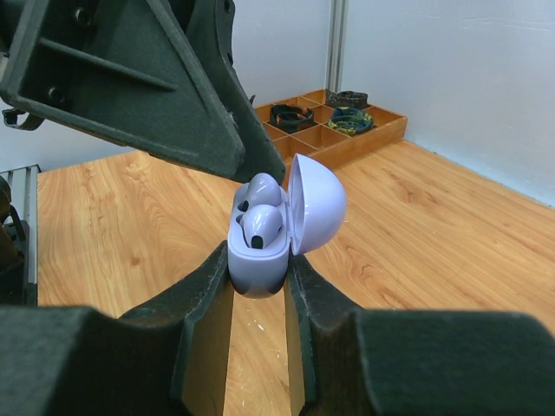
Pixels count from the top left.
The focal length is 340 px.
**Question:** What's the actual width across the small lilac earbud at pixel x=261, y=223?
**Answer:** 1.3 cm.

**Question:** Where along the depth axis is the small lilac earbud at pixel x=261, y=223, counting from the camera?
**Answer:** 10.6 cm.

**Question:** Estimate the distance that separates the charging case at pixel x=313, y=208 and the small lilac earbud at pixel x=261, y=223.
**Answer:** 1.7 cm.

